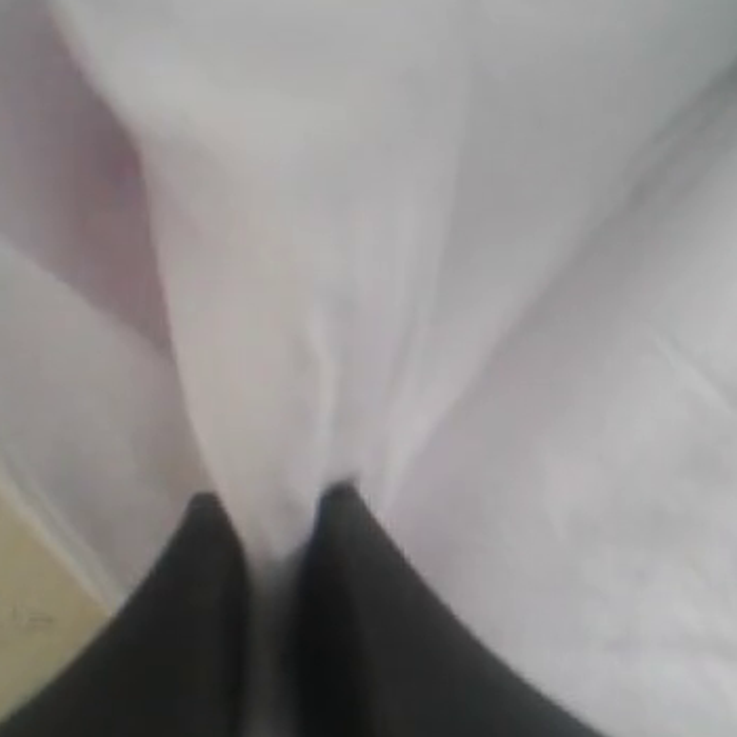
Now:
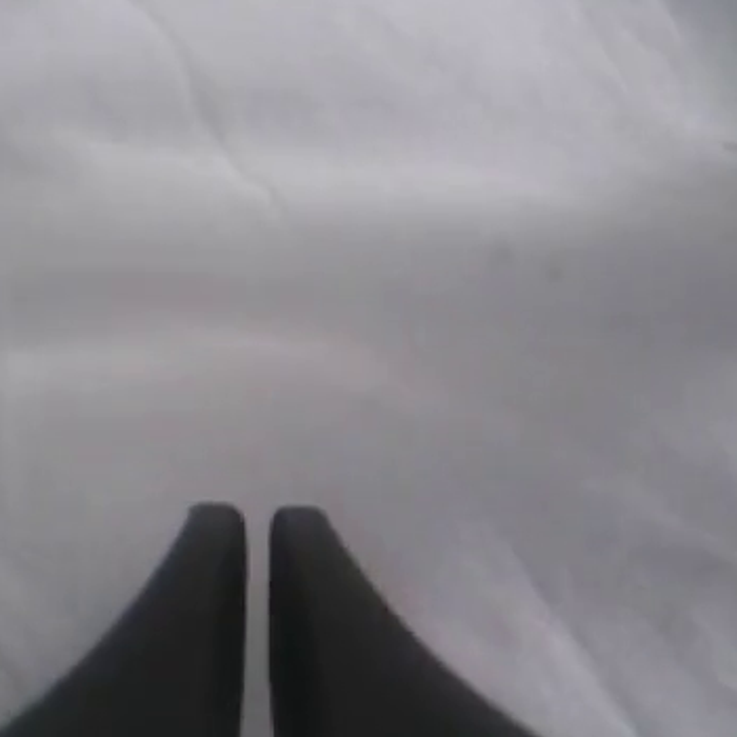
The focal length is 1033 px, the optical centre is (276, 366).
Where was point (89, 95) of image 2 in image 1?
out of view
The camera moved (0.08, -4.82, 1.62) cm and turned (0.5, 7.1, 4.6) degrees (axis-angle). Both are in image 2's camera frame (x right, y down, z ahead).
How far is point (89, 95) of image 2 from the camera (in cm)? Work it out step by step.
In image 1: out of view, so can't triangulate
Depth ≈ 18.8 cm
